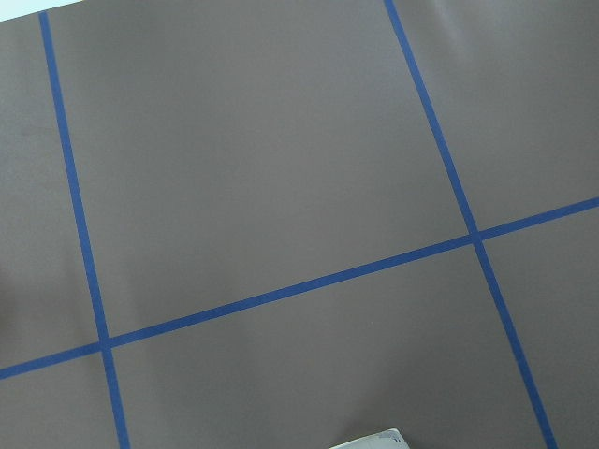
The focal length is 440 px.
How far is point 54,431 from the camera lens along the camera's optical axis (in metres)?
0.422

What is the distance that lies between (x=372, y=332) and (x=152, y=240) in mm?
248

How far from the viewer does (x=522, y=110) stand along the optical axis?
1.609 feet

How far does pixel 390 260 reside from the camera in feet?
1.500

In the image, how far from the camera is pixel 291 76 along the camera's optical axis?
498 millimetres

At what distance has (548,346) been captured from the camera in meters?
0.440

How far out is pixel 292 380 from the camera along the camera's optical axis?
434 millimetres

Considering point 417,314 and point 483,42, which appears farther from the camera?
point 483,42

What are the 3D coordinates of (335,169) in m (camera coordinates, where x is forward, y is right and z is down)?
(0.476, 0.039, -0.063)

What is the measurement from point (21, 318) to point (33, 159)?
0.562 ft

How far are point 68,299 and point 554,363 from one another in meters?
0.498

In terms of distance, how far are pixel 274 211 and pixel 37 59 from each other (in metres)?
0.330

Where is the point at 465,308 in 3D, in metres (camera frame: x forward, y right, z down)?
(0.448, 0.170, 0.084)

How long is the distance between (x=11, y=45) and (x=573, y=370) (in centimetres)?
71.1

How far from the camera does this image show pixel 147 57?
0.502m

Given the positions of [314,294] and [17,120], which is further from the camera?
[17,120]

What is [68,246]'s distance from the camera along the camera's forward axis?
0.458 metres

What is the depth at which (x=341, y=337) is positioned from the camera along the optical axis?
1.449 ft

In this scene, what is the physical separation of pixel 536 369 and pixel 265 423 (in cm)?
27.6

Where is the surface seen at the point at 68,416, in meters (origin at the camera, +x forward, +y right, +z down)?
(0.425, -0.227, 0.186)
